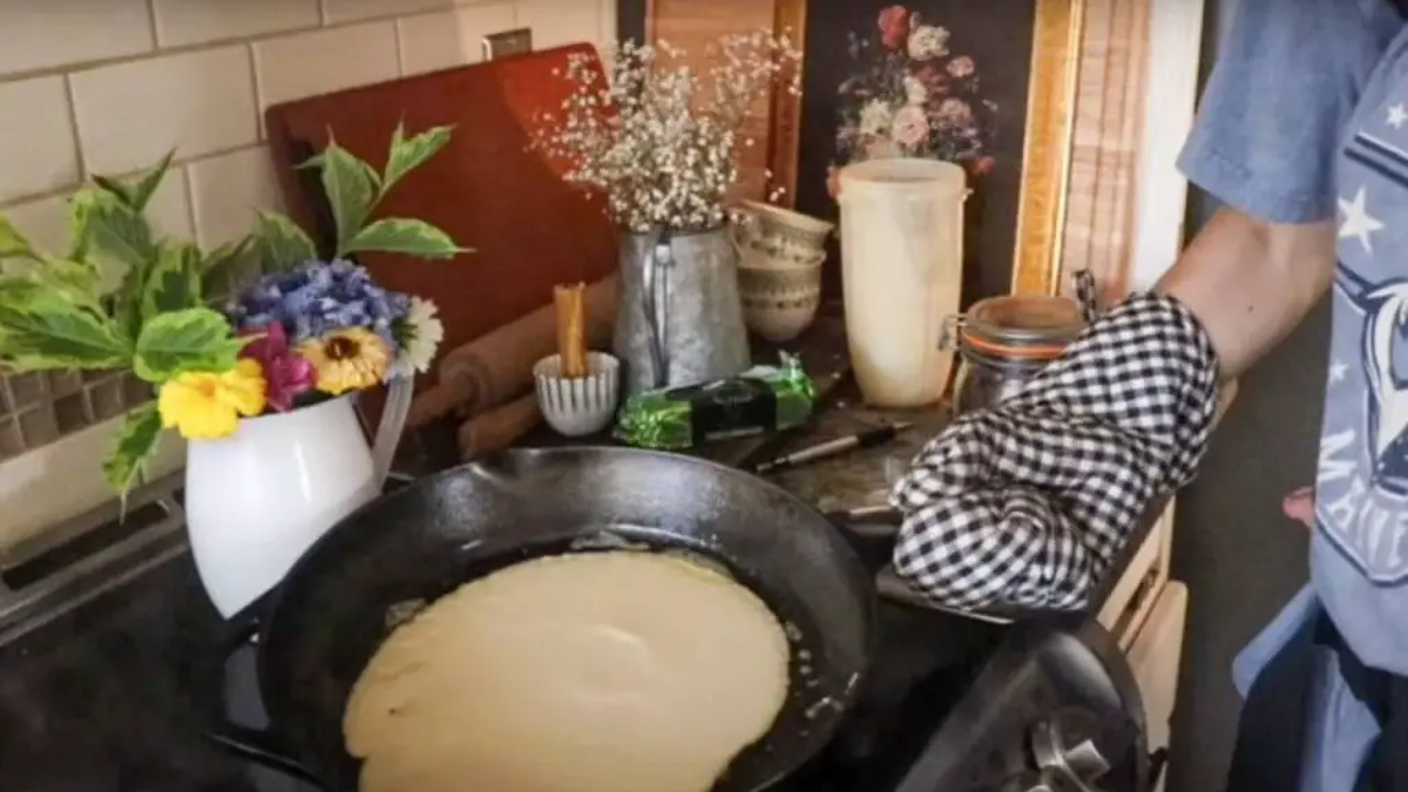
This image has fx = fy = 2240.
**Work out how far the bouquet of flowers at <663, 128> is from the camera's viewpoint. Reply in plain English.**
1.53 m or so.

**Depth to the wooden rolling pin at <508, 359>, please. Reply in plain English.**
I'd estimate 1.58 m.

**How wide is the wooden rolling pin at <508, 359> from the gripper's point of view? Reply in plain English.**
Probably around 0.05 m.

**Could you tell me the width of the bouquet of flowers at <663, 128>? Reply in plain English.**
Roughly 0.18 m.

